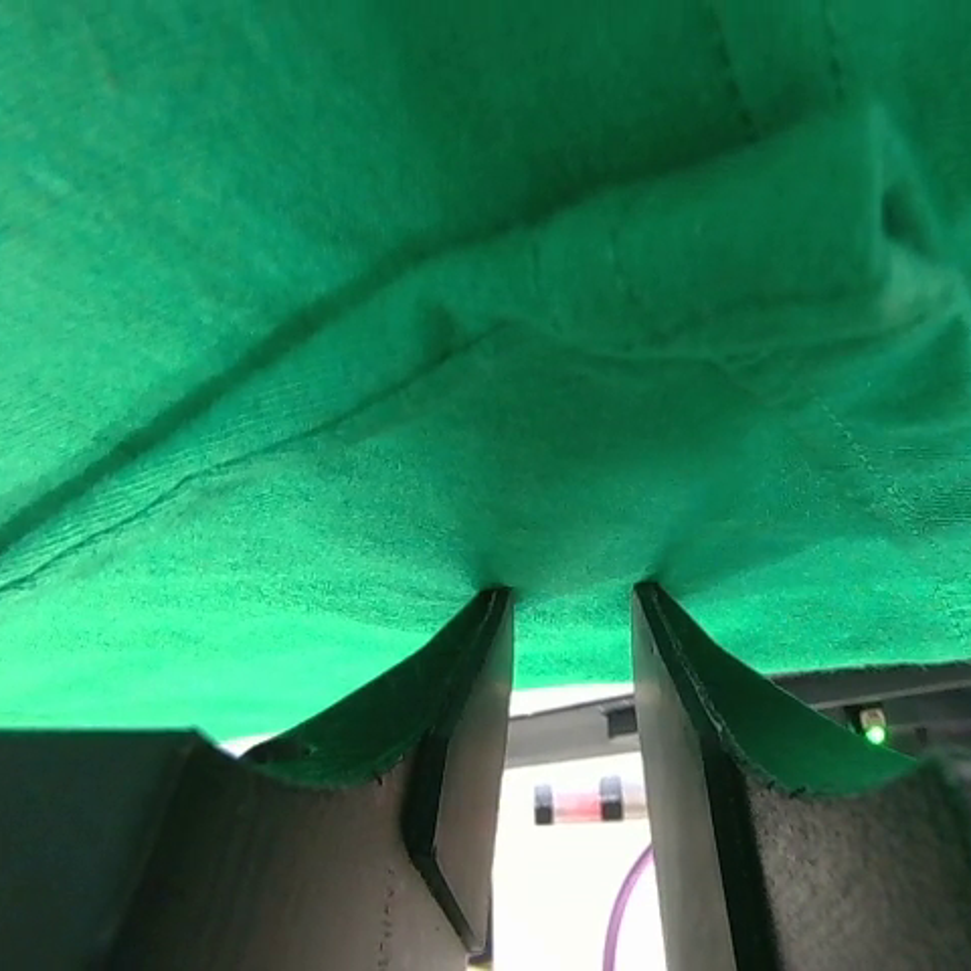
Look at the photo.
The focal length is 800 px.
The gap between the jaw tips and the green cloth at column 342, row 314 is about 87mm.
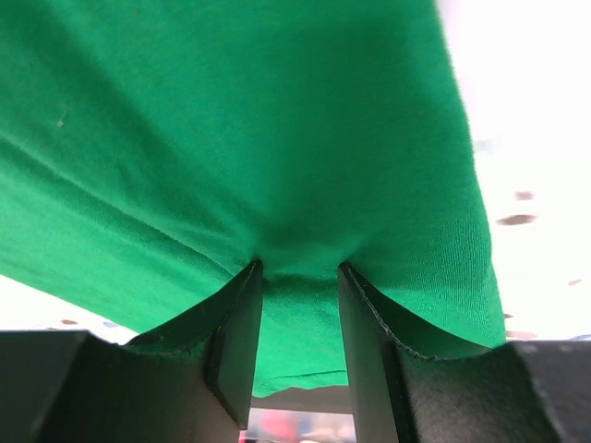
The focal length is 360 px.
The gap between the jaw tips and the green cloth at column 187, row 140 is about 71mm.
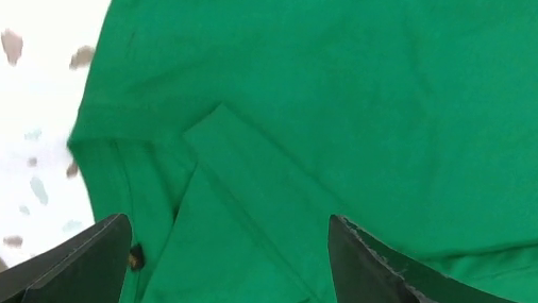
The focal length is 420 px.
The gap between the jaw tips and the green cloth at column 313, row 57 is about 146mm.
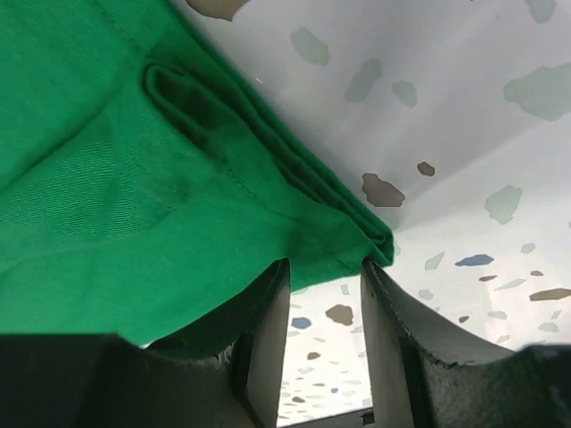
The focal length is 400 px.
The gap between the jaw tips and the green cloth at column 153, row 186 is about 69mm.
